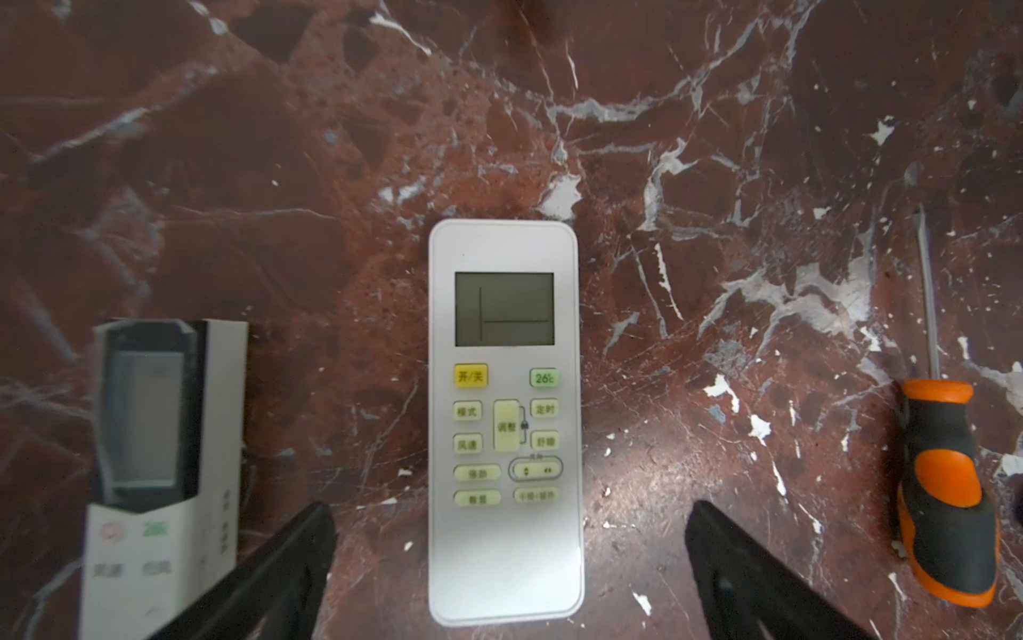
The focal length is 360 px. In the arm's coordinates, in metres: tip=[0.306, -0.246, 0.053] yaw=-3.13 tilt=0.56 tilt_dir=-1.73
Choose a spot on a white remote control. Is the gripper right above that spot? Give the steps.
White remote control: pixel (506, 428)
Where the gripper would land: (496, 481)
Gap right in the image: about 0.004 m
Gap up in the image: about 0.018 m
Image right, in the arm's axes = (cos(yaw), sin(yaw)) = (cos(-3.13), sin(-3.13)) = (-1.000, -0.012)
Image up, in the arm's axes = (-sin(yaw), cos(yaw)) = (0.012, -1.000)
Move = gap right * image right + gap up * image up = 0.004 * (-1.000, -0.012) + 0.018 * (0.012, -1.000) = (-0.004, -0.018) m
Target = tip + move = (0.306, -0.246) + (-0.004, -0.018) = (0.302, -0.264) m
Distance to move = sqrt((-0.004)^2 + (-0.018)^2) = 0.018 m
Lined up (within 0.02 m)? 0.018 < 0.02, so yes
